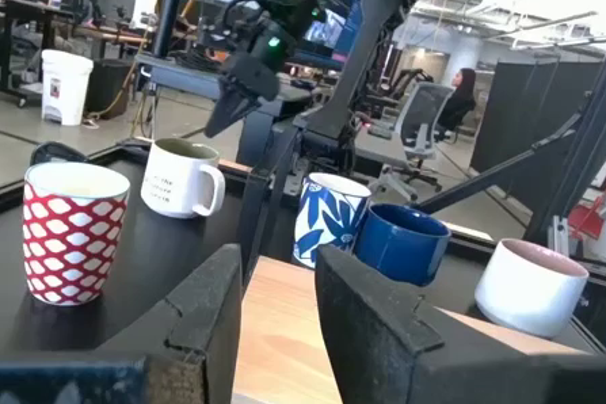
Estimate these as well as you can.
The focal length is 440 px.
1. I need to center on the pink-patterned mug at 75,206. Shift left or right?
Left
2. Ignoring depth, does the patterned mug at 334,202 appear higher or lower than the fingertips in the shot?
Higher
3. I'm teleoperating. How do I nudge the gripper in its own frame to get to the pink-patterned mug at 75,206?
Left by 5.5 in / down by 3.0 in / forward by 8.6 in
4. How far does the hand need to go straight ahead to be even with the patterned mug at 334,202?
15.6 in
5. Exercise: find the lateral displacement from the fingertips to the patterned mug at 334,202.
Right by 4.0 in
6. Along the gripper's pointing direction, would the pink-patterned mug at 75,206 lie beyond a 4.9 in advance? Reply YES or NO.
YES
